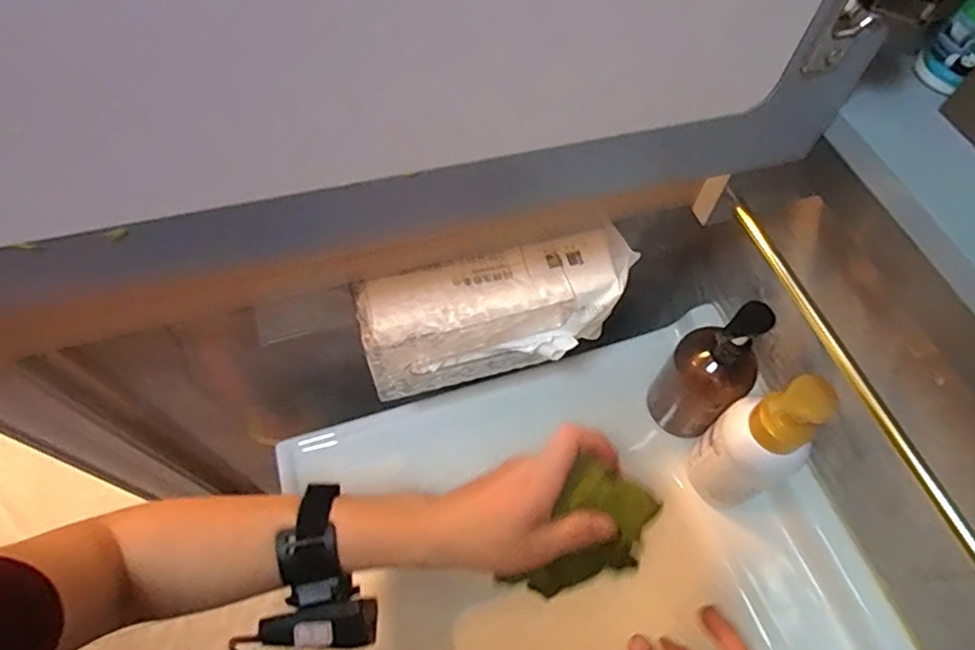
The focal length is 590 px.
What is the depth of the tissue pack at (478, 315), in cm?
51.9
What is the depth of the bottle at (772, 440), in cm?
51.7
